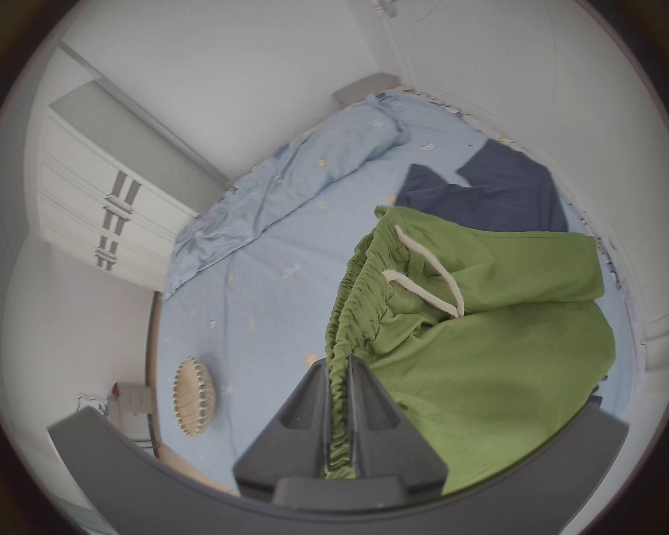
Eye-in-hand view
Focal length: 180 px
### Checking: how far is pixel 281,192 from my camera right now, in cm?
59.0 centimeters

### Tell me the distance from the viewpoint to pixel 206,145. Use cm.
109.1 centimeters

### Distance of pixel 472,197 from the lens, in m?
0.317 meters

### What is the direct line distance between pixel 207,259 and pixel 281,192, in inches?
19.4 inches

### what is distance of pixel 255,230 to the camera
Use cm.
62.7 centimeters

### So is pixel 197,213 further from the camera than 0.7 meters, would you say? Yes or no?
yes

